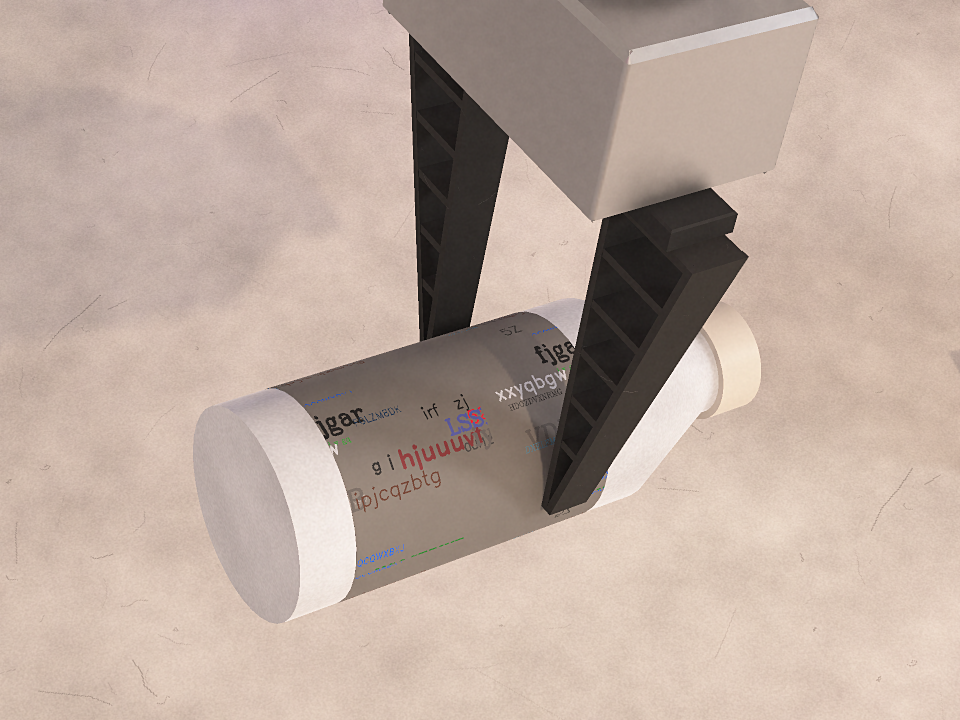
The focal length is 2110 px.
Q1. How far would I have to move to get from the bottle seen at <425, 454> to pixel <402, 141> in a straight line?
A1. around 0.324 m

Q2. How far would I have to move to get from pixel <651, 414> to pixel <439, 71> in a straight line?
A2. around 0.102 m

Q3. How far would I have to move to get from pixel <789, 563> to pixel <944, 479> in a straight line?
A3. around 0.066 m

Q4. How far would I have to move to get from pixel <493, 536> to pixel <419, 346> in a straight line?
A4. around 0.051 m

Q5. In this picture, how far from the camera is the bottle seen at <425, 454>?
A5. around 0.502 m

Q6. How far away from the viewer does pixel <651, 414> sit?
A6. around 0.534 m

